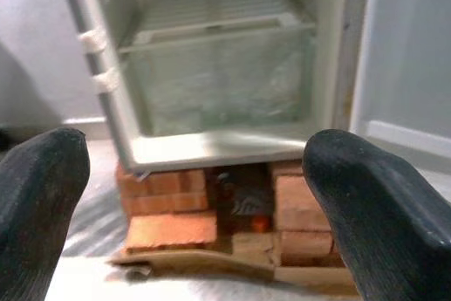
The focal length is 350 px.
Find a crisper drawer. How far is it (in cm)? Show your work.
Location: (211, 83)
Endpoints: (130, 90), (309, 73)
Size in the image = sqrt((309 - 130)**2 + (90 - 73)**2) = 180 px
Physical size ~ 37.5 cm
Depth = focal length * physical size / size in the image = 350 * 37.5 / 180 = 72.9 cm
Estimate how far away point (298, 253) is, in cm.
72.8
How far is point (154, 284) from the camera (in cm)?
79.8
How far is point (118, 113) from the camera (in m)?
0.699
